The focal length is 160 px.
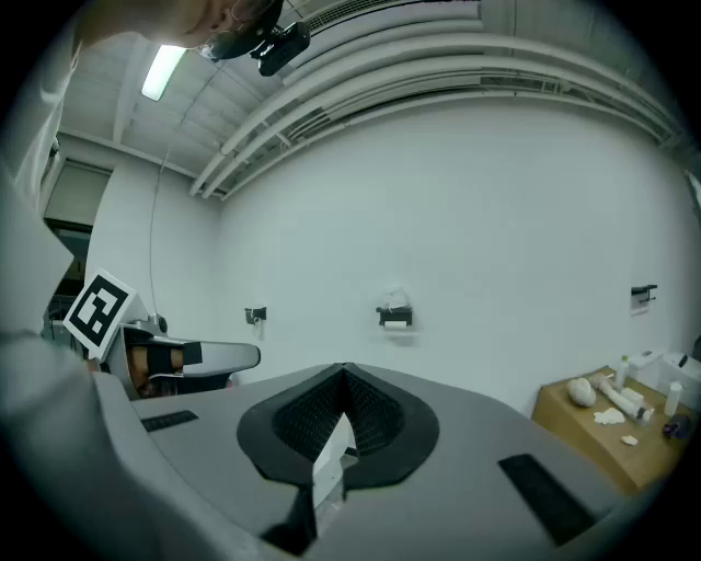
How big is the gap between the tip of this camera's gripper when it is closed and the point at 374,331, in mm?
791

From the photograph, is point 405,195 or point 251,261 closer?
point 405,195

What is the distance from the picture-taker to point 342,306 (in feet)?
3.113

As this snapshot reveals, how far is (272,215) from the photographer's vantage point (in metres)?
1.319

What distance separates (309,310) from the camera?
1.045 meters

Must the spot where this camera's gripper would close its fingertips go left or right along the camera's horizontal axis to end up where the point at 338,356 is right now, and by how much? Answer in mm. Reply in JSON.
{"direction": "left", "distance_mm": 56}

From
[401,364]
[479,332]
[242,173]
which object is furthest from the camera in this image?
[242,173]

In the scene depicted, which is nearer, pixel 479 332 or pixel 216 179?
pixel 479 332

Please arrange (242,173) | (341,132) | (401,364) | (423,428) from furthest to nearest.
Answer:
(242,173) → (341,132) → (401,364) → (423,428)

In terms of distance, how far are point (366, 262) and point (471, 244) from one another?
54.9cm

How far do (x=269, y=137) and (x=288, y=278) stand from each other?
1233mm

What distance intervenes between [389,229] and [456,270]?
40.4 centimetres

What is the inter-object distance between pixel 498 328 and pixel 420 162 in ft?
3.244

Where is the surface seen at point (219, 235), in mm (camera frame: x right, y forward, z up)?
(-1681, 1787, 599)

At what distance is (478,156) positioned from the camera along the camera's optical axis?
2.218 feet

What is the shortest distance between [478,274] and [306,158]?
154.3 centimetres

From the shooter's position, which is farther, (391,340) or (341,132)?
(341,132)

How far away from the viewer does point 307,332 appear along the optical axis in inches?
40.83

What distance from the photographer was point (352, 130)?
3.489 feet

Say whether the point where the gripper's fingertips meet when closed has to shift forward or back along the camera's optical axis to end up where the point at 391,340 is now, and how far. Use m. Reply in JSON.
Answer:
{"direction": "forward", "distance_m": 0.705}

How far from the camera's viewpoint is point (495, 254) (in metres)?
0.633

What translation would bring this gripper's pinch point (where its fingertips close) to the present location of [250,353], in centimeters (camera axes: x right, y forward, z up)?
(-8.9, 3.2, -1.6)

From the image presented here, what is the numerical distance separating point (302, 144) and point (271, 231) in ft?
2.664

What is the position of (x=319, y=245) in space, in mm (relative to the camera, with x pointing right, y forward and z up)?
(-199, 1062, 231)

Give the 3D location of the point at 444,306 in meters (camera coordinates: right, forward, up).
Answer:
(0.448, 0.723, -0.118)

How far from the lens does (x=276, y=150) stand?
1.515 metres

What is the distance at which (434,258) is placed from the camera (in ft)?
2.502
